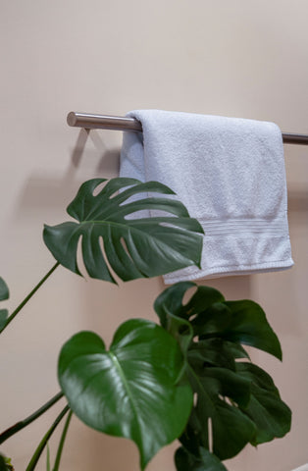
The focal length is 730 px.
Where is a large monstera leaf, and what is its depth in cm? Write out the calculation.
Position in the image: (223, 372)
Endpoints: (203, 287), (240, 448)
Size in pixels = sqrt((240 - 203)^2 + (448 - 287)^2) = 165 px
True size ≈ 32.7 cm
Distance = focal length * true size / size in pixels = 730 * 32.7 / 165 = 144.7 cm
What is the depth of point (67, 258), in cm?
150.9
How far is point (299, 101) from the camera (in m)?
2.451
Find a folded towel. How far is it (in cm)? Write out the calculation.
Position in the image: (218, 186)
Endpoints: (157, 110), (284, 267)
Size in pixels = sqrt((284 - 157)^2 + (267 - 110)^2) = 202 px
True size ≈ 56.7 cm
Distance = focal length * true size / size in pixels = 730 * 56.7 / 202 = 204.9 cm
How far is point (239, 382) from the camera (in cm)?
140.8
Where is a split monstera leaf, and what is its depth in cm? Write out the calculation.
Position in the image: (126, 233)
Endpoints: (45, 229), (202, 233)
Size in pixels = sqrt((202 - 45)^2 + (233 - 229)^2) = 157 px
True size ≈ 33.4 cm
Distance = focal length * true size / size in pixels = 730 * 33.4 / 157 = 155.3 cm
